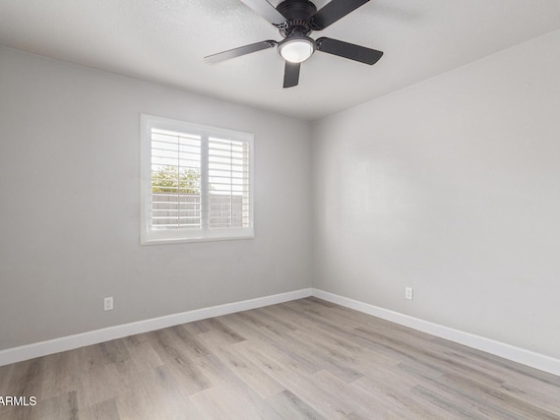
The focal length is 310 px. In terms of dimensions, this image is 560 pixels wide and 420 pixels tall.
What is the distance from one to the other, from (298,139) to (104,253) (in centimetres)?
278

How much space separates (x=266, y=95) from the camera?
3493mm

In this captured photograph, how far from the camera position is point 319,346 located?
108 inches

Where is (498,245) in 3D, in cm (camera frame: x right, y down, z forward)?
(183, 30, 257)

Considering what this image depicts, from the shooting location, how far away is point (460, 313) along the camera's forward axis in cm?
281

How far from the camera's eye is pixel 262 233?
397 centimetres

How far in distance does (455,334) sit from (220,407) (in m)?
2.19

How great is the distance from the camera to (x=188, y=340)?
2.87 m

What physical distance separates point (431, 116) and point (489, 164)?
74 centimetres

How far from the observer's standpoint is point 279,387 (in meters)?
2.11

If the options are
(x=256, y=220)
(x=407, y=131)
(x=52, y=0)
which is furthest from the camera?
(x=256, y=220)

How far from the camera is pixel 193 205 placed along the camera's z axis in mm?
3407

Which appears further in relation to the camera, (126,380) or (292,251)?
(292,251)

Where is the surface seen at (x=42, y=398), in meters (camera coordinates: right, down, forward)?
(-1.52, 1.21, 1.98)

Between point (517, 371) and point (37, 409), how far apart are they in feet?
10.7

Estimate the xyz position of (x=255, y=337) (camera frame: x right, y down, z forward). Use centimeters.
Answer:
(-23, 122, 294)

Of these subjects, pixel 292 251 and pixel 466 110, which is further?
pixel 292 251

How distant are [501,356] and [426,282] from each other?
2.65ft

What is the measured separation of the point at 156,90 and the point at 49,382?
2665mm

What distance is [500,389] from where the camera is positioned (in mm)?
2059

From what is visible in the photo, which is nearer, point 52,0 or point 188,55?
point 52,0

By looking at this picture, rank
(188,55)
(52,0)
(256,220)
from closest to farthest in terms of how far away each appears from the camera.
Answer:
(52,0)
(188,55)
(256,220)

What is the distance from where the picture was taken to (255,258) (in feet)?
12.8
